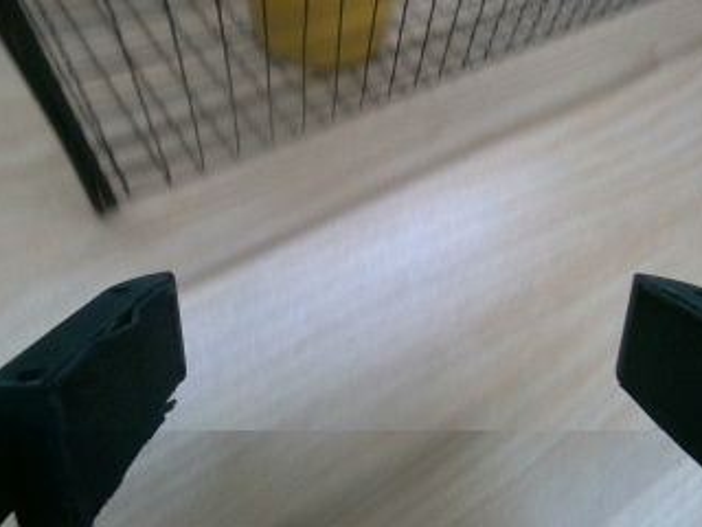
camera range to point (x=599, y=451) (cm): 13.1
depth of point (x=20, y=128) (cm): 16.5
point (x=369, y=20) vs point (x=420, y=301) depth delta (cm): 4.6
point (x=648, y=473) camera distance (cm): 13.0
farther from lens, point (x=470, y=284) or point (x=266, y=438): point (x=470, y=284)
